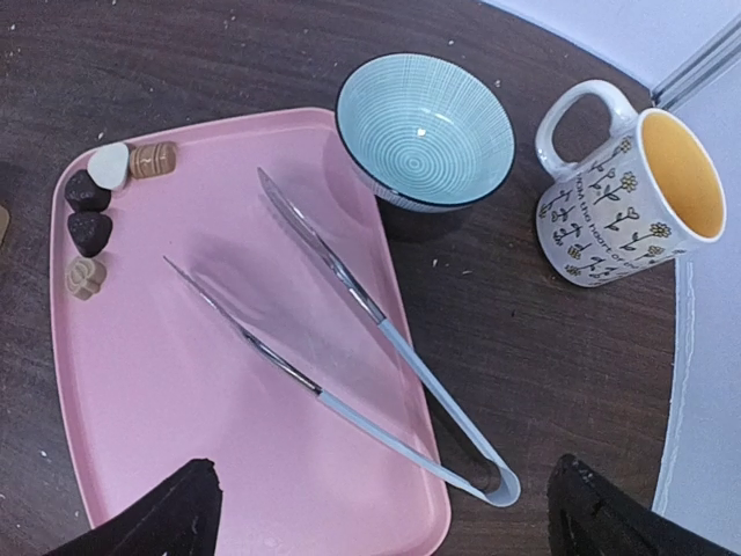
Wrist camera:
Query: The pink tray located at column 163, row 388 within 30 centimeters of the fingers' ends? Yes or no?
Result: yes
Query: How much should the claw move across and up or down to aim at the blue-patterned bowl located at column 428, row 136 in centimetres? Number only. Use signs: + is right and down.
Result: (+3.4, -7.1)
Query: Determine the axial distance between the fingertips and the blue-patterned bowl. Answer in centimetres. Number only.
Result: 21.4
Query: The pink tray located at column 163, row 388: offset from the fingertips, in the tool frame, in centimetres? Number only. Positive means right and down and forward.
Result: (-12.8, +5.6, +9.6)
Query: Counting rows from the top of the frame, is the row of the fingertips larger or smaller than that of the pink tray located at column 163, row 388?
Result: larger
